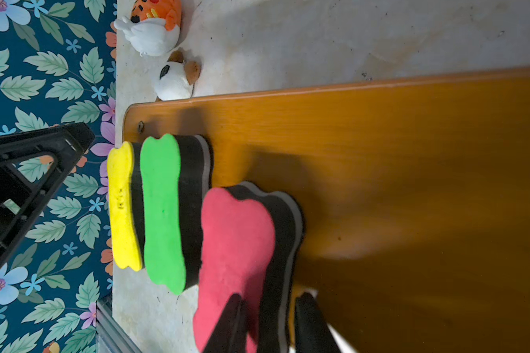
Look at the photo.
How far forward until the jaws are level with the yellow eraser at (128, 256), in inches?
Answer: Around 2.0 inches forward.
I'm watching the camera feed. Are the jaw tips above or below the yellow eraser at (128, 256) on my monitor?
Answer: In the photo, the jaw tips are below the yellow eraser at (128, 256).
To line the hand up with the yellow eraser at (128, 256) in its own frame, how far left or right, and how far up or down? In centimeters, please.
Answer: It's 8.0 centimeters left and 3.2 centimeters down.
